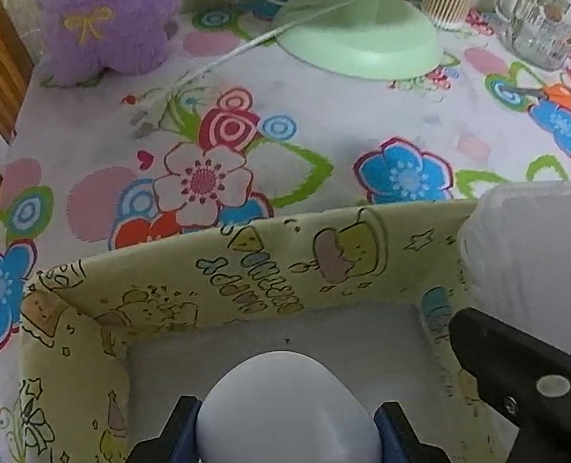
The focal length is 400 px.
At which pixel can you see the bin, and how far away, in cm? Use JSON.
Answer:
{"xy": [218, 268], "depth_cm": 15.0}

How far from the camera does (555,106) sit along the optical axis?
35.0cm

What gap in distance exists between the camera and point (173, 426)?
93 mm

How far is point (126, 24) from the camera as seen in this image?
0.971 feet

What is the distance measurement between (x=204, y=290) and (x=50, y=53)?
318 millimetres

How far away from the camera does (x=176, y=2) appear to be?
0.319 metres

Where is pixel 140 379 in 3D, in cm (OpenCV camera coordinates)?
(-8.1, 7.9, 19.7)

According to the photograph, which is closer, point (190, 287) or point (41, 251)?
point (190, 287)

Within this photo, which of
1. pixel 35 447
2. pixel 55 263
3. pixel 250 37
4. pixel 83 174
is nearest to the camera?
pixel 35 447

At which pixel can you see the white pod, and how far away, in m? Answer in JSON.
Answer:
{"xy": [287, 445], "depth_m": 0.092}

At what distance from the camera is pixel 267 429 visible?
0.095m

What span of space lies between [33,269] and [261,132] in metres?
0.197

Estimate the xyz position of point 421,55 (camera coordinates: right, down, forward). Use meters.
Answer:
(0.131, -0.179, 0.348)

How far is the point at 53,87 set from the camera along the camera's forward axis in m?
0.344

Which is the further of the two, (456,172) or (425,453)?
(456,172)

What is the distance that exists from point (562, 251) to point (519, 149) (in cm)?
26.5

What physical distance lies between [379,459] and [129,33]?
0.362 meters

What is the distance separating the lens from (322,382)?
0.102 metres

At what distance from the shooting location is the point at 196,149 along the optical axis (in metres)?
0.290
